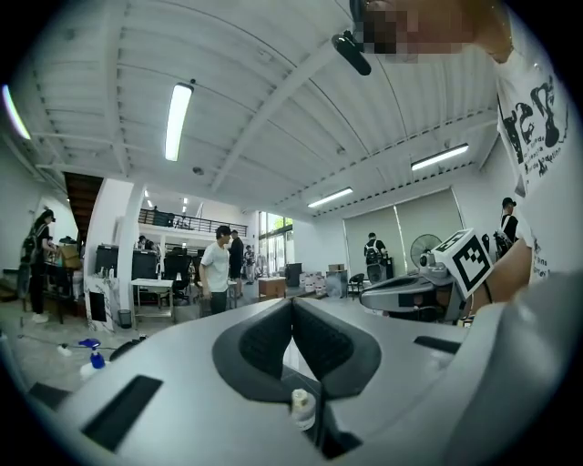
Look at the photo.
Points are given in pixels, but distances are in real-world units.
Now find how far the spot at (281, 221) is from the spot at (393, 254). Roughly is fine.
About 5.10 m

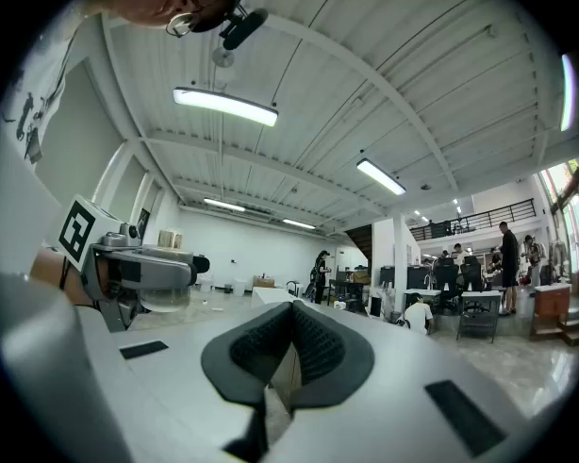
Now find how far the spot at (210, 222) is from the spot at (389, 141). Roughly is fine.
About 5.68 m

